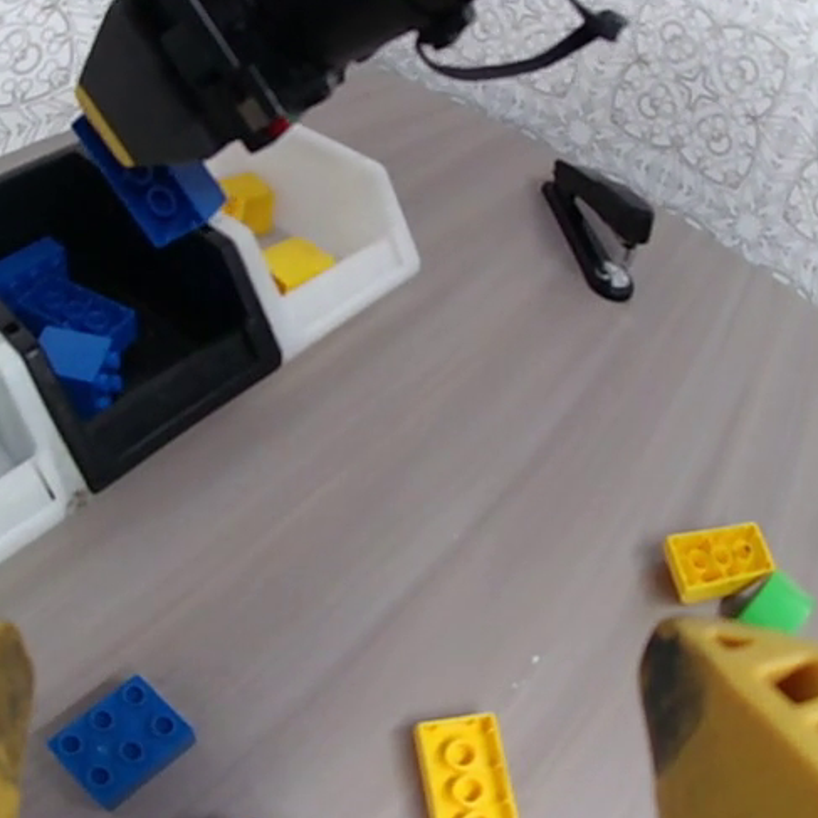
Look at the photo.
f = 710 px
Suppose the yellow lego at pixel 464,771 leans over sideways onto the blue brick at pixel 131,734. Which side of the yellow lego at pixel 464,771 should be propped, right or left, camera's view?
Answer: left
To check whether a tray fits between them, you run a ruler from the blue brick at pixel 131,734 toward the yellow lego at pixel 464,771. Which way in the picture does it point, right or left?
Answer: right
